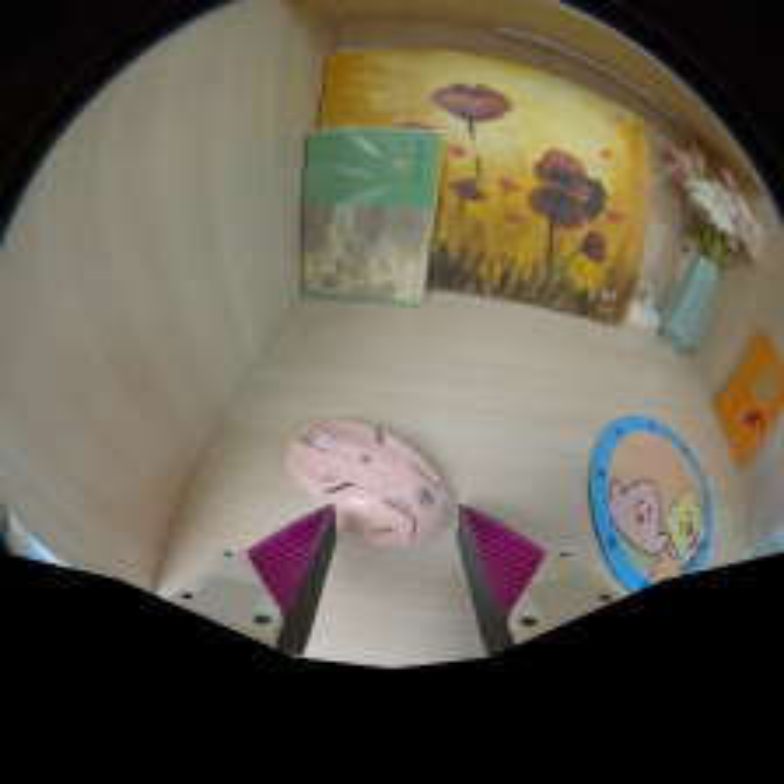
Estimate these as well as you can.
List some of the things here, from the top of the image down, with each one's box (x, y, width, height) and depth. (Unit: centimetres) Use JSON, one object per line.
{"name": "green book", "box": [304, 130, 137, 174], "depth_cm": 31.5}
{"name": "white plastic object", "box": [168, 550, 116, 98], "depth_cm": 6.9}
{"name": "white plastic object", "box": [508, 550, 115, 94], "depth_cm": 7.0}

